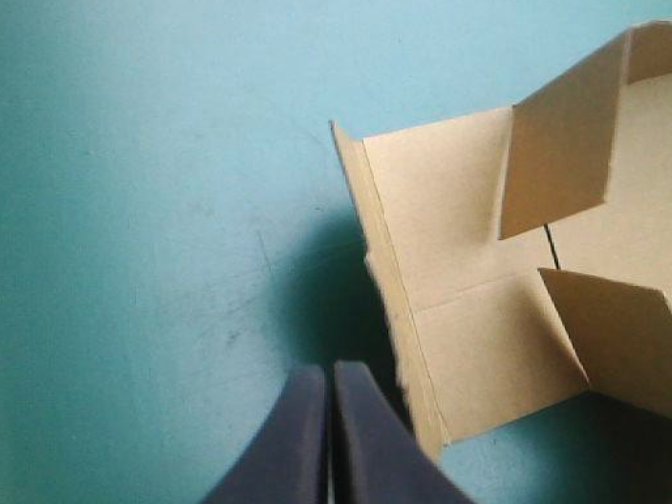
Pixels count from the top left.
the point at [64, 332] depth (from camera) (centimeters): 35.2
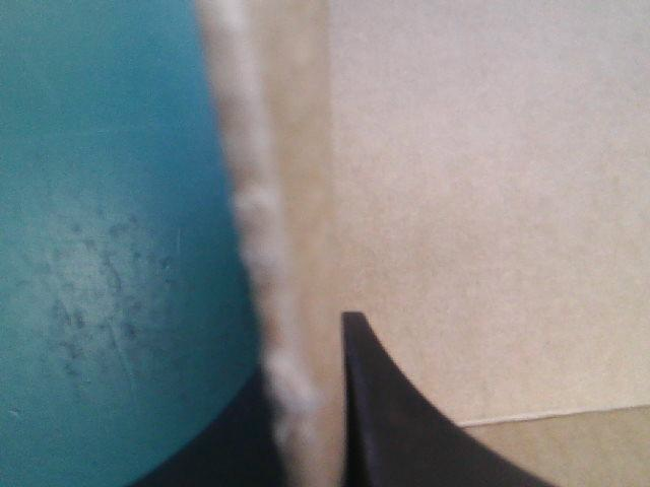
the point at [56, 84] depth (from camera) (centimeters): 16.7
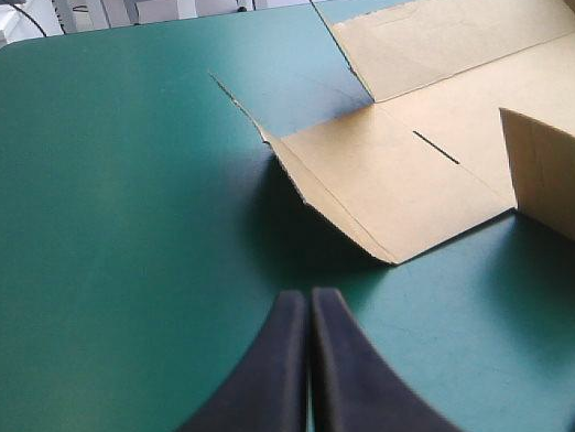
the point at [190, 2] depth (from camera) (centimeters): 242.8
